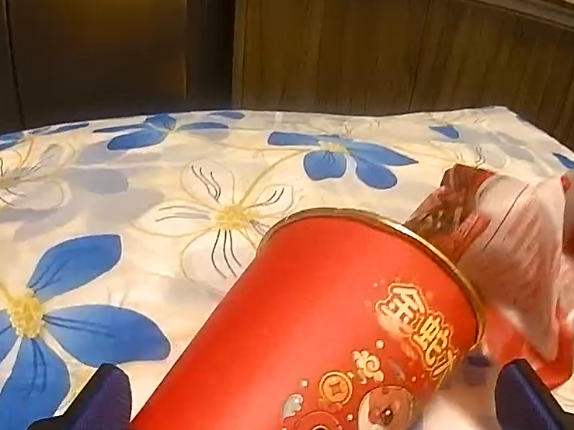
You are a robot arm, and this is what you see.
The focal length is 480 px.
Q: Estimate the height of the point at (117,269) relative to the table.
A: 0.0 centimeters
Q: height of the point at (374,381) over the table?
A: 4.7 centimeters
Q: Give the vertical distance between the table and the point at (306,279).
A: 5.8 centimeters
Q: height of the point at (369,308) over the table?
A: 5.6 centimeters
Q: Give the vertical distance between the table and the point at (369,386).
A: 4.7 centimeters
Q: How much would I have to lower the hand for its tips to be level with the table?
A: 3.1 centimeters
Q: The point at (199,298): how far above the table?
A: 0.0 centimeters
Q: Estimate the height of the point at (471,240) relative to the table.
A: 5.9 centimeters
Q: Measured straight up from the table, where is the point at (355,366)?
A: 5.0 centimeters
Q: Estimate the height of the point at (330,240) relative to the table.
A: 6.1 centimeters
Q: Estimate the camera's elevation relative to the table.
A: 13.7 centimeters
